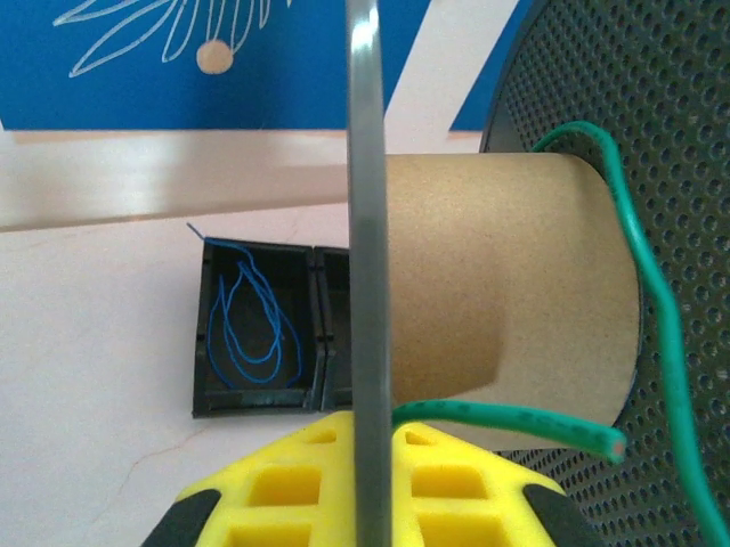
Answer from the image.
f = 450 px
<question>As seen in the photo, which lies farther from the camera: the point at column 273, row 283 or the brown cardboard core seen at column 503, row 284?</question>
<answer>point at column 273, row 283</answer>
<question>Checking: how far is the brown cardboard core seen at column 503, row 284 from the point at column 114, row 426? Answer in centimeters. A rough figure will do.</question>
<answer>43</answer>
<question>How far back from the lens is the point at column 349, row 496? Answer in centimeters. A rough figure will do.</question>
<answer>6</answer>
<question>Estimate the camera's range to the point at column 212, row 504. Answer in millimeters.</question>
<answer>61</answer>
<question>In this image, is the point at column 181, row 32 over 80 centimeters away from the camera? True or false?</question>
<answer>False.</answer>
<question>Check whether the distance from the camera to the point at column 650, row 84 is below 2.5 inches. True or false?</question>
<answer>False.</answer>
